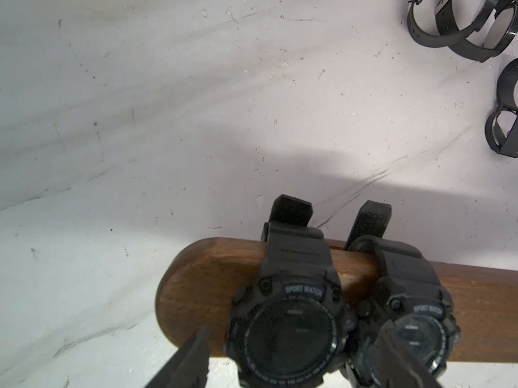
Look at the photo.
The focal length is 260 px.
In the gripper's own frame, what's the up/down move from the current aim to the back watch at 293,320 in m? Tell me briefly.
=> Looks like 0.004 m up.
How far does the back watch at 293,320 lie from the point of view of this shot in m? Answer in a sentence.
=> Its depth is about 0.099 m.
